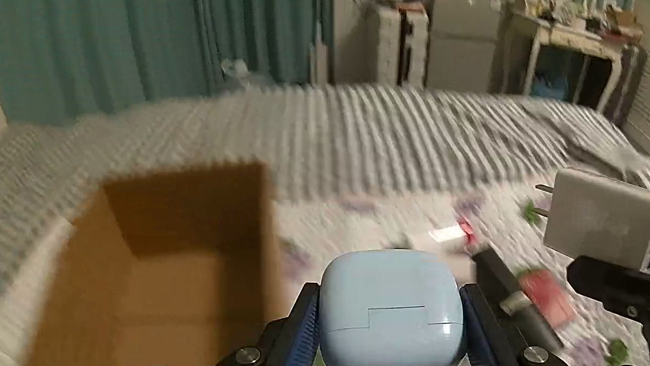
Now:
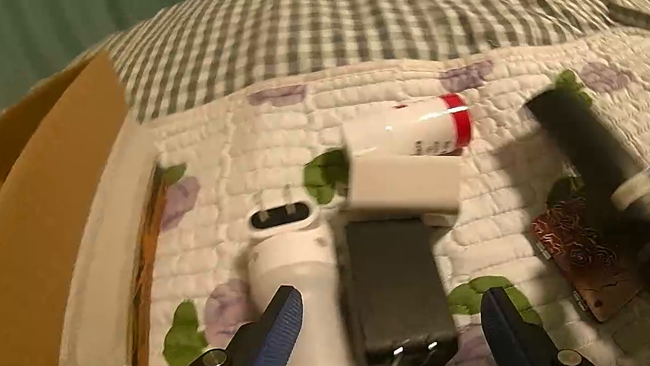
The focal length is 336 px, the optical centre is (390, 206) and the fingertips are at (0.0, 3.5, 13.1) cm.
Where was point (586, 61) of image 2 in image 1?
[544, 195]
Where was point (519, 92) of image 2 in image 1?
[500, 217]
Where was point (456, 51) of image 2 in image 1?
[463, 187]
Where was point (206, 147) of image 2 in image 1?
[311, 233]
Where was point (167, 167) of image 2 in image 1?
[284, 244]
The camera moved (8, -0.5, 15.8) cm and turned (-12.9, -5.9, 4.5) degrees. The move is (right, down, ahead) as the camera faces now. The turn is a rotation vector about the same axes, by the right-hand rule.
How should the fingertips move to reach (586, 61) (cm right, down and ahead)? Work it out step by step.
In image 1: (544, 195)
Lens distortion: too large to triangulate
Depth by eye ≈ 22.6 cm
Right of the camera ≈ 16.4 cm
Down from the camera ≈ -12.0 cm
From the fingertips = (right, down, depth) - fingertips = (16.4, -12.0, 22.6) - (0.0, 3.5, 13.1) = (16.4, -15.5, 9.5) cm
Would closing now pinch that exact spot? no
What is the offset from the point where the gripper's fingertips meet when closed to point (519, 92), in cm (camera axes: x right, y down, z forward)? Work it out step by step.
In image 1: (500, 217)
Lens distortion: too large to triangulate
Depth by eye ≈ 22.3 cm
Right of the camera ≈ 9.5 cm
Down from the camera ≈ -8.3 cm
From the fingertips = (right, down, depth) - fingertips = (9.5, -8.3, 22.3) - (0.0, 3.5, 13.1) = (9.5, -11.8, 9.2) cm
Would closing now pinch that exact spot? no
